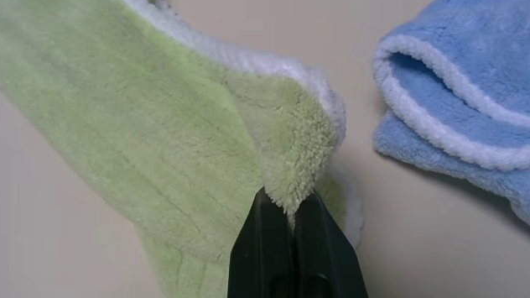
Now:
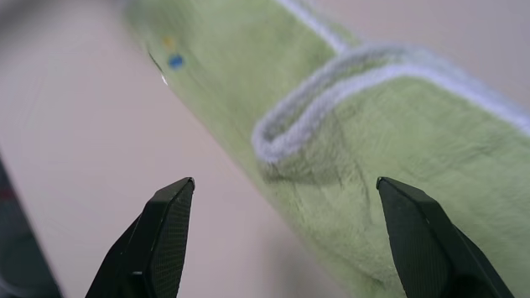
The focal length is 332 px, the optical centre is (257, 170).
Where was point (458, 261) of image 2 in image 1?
on the gripper
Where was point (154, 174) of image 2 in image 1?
out of view
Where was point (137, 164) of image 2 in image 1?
out of view
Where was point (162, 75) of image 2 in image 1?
out of view
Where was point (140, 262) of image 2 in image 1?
on the gripper
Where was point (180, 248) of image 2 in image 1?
on the gripper
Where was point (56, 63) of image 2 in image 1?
out of view
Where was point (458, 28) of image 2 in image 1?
out of view
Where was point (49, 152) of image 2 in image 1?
out of view
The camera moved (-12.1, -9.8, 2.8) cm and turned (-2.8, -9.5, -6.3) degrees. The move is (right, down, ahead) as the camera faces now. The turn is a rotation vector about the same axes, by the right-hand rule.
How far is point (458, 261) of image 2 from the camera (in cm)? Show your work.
In image 1: it moves with the camera, so can't triangulate
Depth by eye ≈ 7.7 cm
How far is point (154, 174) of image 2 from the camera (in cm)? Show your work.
In image 1: out of view, so can't triangulate
Depth by eye ≈ 23.9 cm
